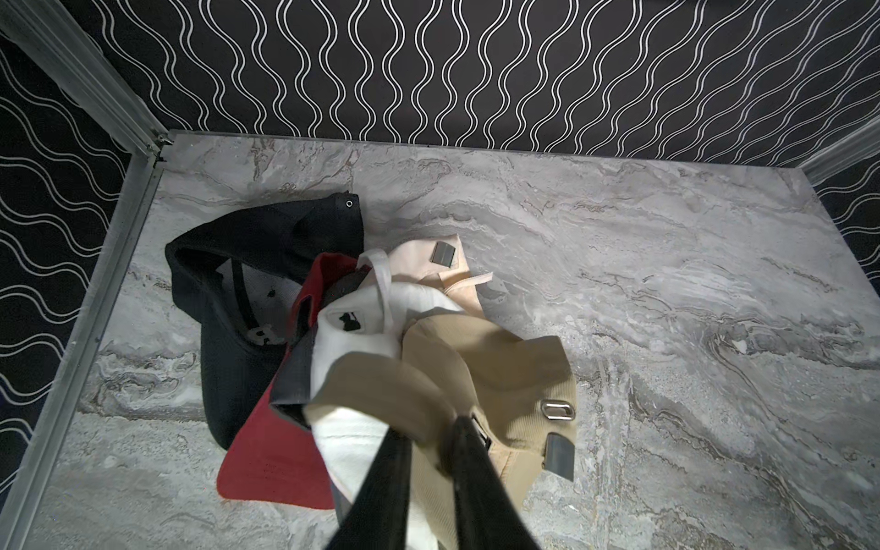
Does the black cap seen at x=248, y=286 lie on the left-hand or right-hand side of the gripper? left
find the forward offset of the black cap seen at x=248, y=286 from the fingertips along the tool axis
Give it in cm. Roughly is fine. 26
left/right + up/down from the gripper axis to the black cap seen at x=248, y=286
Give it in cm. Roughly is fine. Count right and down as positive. [-22, 11]
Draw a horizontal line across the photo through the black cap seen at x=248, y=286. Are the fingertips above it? no
